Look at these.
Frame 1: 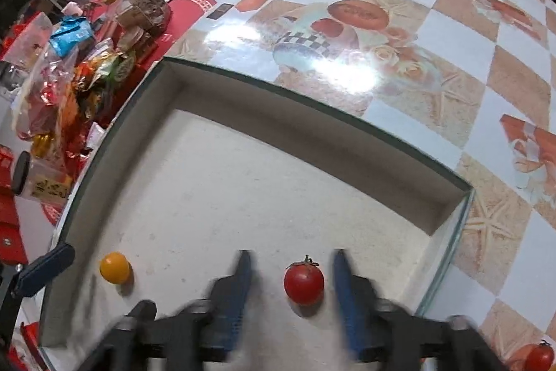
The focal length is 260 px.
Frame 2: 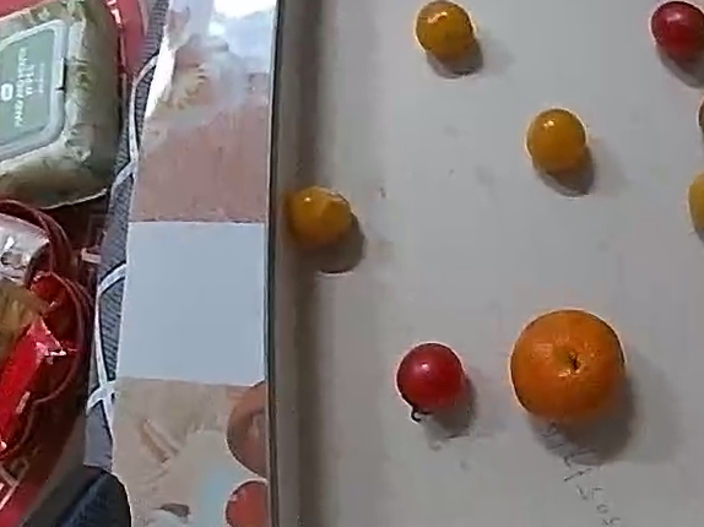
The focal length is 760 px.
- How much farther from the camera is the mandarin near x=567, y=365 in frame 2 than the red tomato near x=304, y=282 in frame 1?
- 11.7 centimeters
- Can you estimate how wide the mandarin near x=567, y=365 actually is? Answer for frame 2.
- 3.7 centimeters
